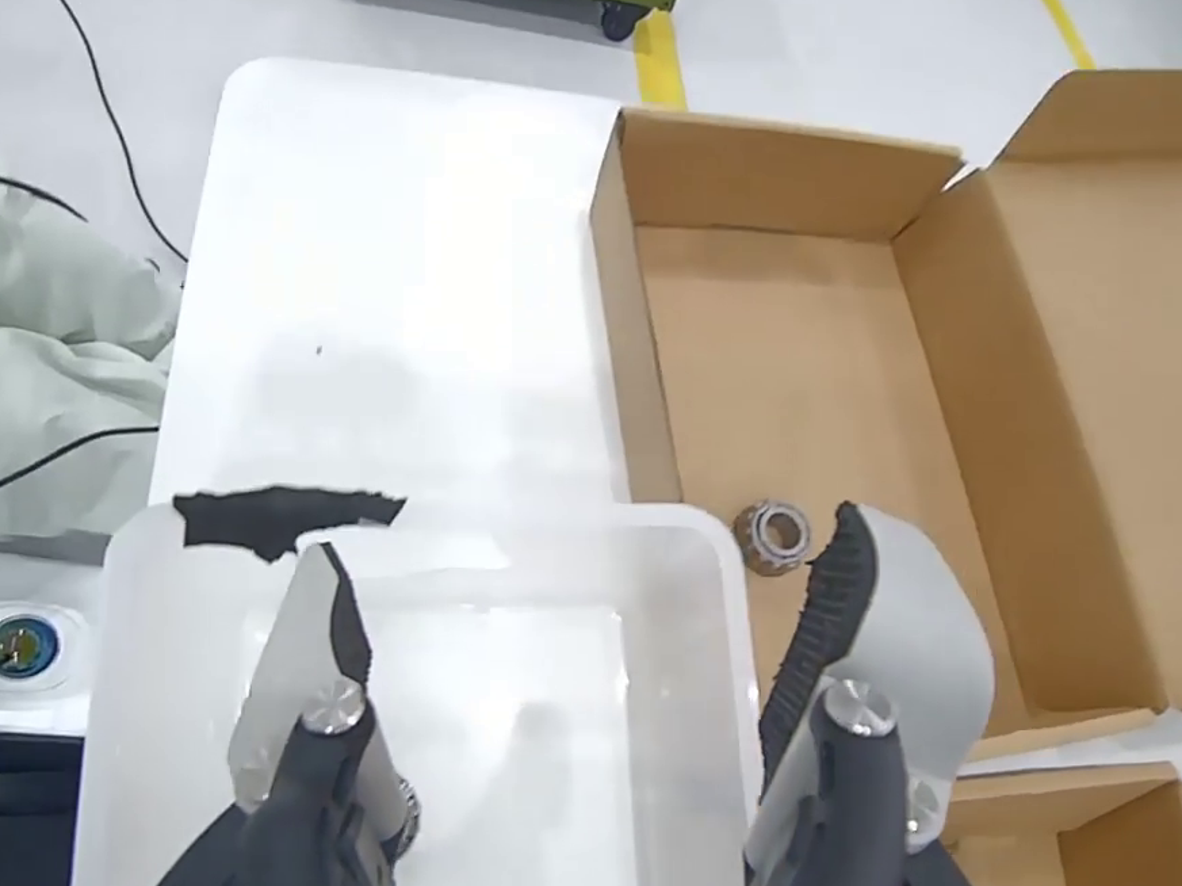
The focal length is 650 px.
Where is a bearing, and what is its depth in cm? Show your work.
Position in the image: (772, 534)
Opposite edges: (761, 502), (789, 571)
Size in the image = √((789 − 761)² + (571 − 502)²) = 74 px
Physical size ≈ 3.6 cm
Distance = focal length × physical size ÷ size in the image = 650 × 3.6 ÷ 74 = 31.6 cm
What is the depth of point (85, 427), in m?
0.46
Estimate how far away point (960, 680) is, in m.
0.09
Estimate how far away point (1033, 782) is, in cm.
24.6
